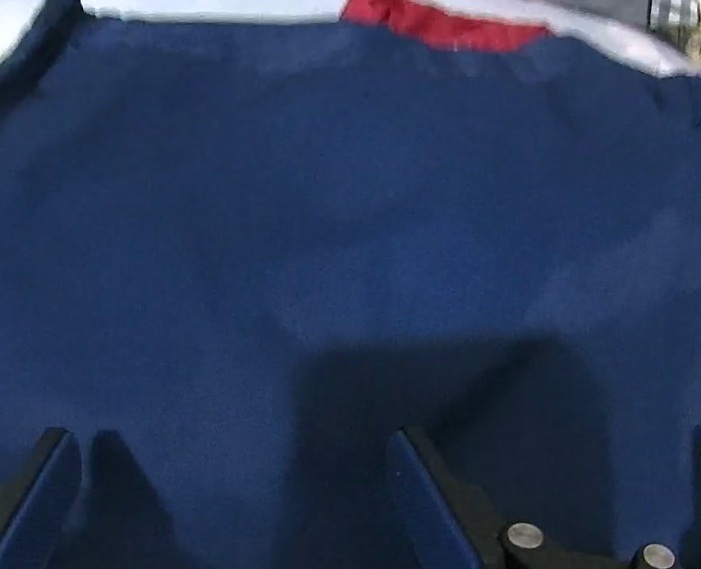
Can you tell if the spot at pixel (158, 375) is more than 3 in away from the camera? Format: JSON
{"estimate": true}

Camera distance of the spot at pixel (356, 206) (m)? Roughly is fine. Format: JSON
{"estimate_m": 0.17}

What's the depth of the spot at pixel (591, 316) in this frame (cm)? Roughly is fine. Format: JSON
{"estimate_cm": 15}

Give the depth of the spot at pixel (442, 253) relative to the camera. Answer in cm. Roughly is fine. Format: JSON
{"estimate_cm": 16}

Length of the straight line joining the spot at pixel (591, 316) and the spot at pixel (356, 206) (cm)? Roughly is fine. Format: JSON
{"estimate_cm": 9}

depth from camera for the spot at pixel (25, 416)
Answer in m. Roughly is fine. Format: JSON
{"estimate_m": 0.11}

